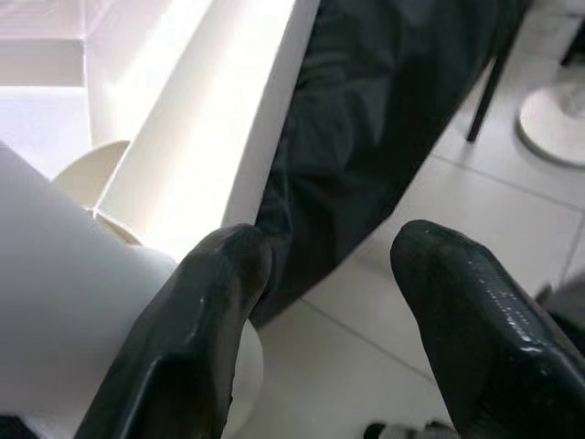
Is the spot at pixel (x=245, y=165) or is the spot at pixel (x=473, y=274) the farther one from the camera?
spot at pixel (x=245, y=165)
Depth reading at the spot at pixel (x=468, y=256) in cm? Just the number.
7.1
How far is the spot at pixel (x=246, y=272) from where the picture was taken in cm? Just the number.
8.0
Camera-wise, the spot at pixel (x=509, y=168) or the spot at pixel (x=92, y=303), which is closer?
spot at pixel (x=92, y=303)
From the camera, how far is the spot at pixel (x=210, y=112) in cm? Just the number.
17.2
